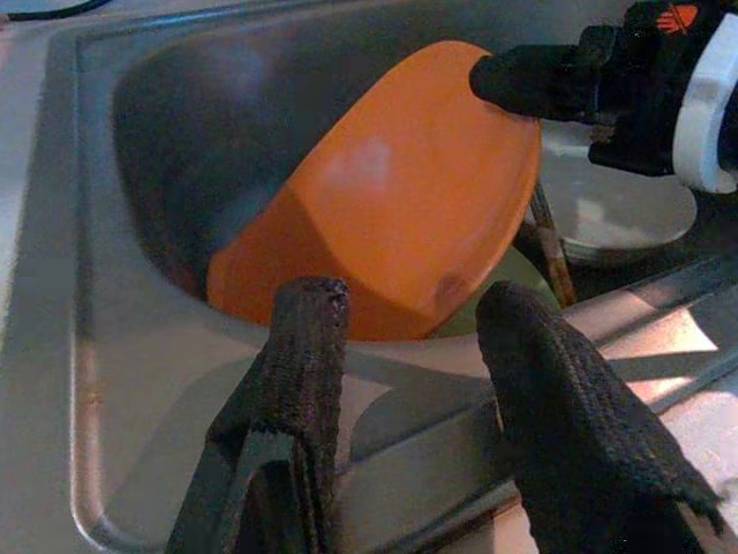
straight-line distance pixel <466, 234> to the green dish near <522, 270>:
0.126 metres
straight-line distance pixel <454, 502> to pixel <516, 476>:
0.015 metres
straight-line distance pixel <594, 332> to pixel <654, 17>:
0.123 metres
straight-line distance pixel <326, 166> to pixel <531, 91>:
0.175 metres
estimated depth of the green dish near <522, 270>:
0.360 metres
